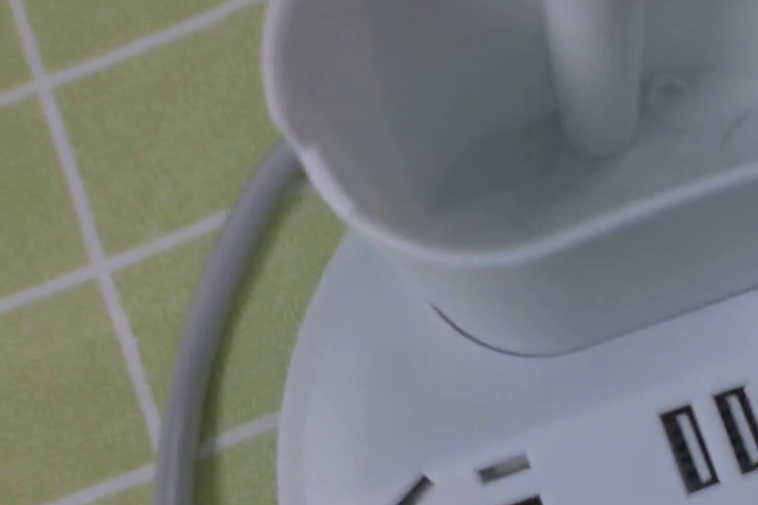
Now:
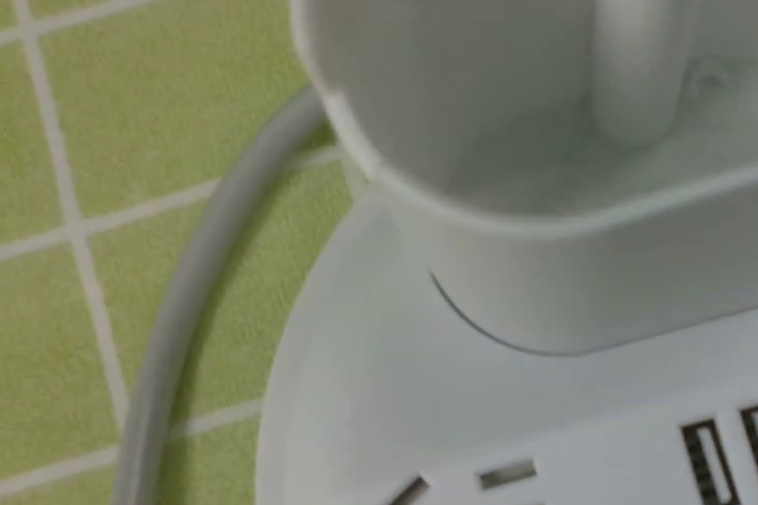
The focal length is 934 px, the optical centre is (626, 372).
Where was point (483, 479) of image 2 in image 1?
[482, 474]
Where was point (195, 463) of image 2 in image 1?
[225, 474]
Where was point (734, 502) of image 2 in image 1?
[713, 480]
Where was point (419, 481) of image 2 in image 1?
[424, 480]
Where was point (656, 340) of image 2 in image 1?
[633, 336]
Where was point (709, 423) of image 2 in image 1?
[687, 409]
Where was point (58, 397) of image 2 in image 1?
[97, 423]
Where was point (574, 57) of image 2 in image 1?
[537, 81]
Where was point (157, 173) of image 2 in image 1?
[170, 210]
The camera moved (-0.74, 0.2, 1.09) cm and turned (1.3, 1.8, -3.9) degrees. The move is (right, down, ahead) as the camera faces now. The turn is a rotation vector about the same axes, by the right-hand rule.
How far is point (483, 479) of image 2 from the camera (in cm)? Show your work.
In image 1: (482, 474)
Lens distortion: small
Without the rotation = (482, 474) rotated by (-1.3, -1.8, 3.9) degrees = (444, 485)
Disparity in x = 444 - 483 = -39 px
Pixels from centre = 444 - 626 = -182 px
Depth = (focal length * move right - pixels from centre * move ahead) / disparity = (934 * (-0.74) - (-182) * 1.09) / (-39) = (-691.16 - (-198.38)) / (-39) = -492.78 / (-39) = 12.6 cm
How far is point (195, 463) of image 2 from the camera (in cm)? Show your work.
In image 1: (225, 474)
Lens distortion: small
Without the rotation = (225, 474) rotated by (-1.3, -1.8, 3.9) degrees = (182, 468)
Disparity in x = 182 - 195 = -13 px
Pixels from centre = 182 - 626 = -444 px
Depth = (focal length * move right - pixels from centre * move ahead) / disparity = (934 * (-0.74) - (-444) * 1.09) / (-13) = (-691.16 - (-483.96)) / (-13) = -207.2 / (-13) = 15.9 cm
